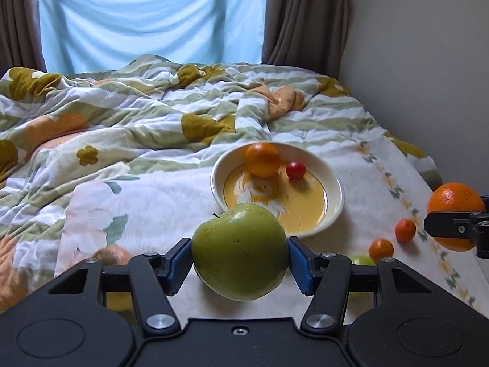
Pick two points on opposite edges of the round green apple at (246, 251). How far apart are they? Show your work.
True size ~ 4.7 cm
Opposite edges: (200, 277), (284, 231)
Size in the image = sqrt((284 - 200)**2 + (277 - 231)**2) = 96 px
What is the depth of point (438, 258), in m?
0.34
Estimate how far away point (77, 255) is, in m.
0.31
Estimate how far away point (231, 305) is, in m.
0.29
